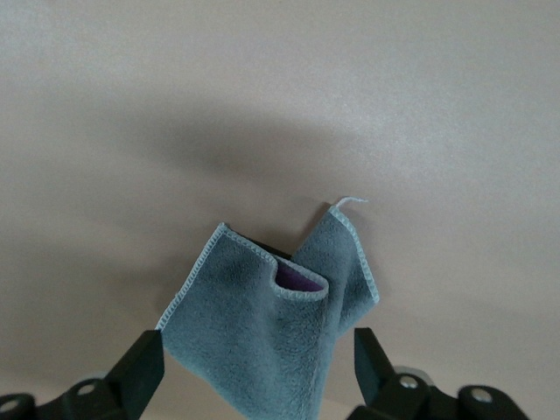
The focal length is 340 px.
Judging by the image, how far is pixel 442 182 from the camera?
0.743ft

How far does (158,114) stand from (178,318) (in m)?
0.144

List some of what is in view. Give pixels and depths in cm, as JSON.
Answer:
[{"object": "towel", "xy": [262, 324], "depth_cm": 21.3}]

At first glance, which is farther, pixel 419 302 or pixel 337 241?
pixel 419 302

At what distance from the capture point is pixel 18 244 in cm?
26.6

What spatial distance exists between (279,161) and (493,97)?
14.2 centimetres

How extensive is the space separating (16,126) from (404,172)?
27.9 cm

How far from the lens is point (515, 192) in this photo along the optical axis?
0.223m

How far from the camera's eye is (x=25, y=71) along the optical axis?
0.235m

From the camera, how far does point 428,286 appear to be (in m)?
0.243

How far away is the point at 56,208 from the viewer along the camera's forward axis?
0.840ft

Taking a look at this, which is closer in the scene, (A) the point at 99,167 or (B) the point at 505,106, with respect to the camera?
(B) the point at 505,106

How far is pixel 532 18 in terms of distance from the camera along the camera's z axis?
0.659 ft

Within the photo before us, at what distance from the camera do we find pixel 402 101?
21.7 cm

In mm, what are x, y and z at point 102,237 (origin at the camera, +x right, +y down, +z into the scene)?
(-137, 20, 258)

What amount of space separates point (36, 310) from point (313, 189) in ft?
0.818

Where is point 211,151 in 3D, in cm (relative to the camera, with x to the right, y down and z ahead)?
(-4.9, -4.2, 23.6)

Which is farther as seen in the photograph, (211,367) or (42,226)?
(42,226)
